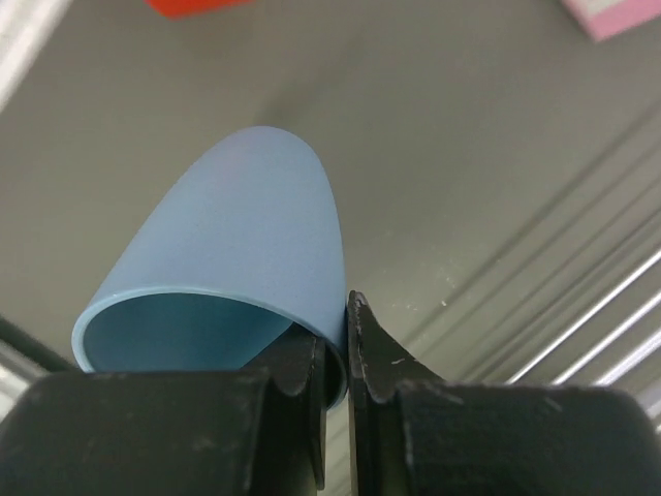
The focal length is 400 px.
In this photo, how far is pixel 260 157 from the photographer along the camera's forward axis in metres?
0.14

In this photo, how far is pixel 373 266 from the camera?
28.5cm

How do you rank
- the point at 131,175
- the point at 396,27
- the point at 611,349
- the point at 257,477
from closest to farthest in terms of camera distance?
1. the point at 257,477
2. the point at 396,27
3. the point at 131,175
4. the point at 611,349

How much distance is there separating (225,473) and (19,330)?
1.181 ft

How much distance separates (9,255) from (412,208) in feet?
0.94

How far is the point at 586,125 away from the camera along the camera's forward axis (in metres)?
0.26

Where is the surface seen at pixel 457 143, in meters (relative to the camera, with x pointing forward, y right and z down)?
(0.260, 0.078, -0.068)

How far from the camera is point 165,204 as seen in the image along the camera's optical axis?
12.2 cm

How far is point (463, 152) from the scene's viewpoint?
0.26 metres

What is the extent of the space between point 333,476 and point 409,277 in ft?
0.61

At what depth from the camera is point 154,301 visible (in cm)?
13.9

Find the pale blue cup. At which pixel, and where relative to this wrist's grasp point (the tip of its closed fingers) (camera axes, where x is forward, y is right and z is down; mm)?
(240,261), offset (-49, -25, -16)

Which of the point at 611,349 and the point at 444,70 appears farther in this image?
the point at 611,349

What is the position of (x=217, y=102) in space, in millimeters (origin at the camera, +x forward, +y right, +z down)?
(254, -75, -92)

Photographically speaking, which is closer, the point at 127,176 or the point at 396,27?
the point at 396,27

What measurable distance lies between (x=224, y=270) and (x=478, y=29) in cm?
22.9

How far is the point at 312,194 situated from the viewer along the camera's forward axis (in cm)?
13.7

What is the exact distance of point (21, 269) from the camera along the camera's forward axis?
0.941 feet
